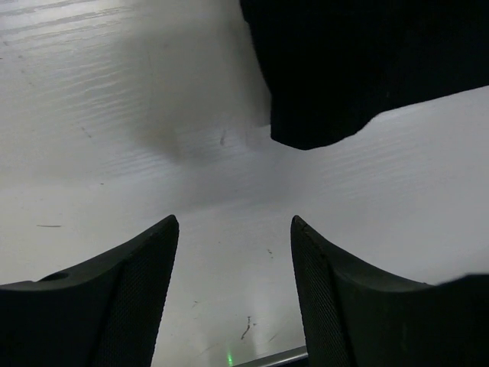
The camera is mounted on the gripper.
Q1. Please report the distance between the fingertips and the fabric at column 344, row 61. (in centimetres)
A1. about 9.6 cm

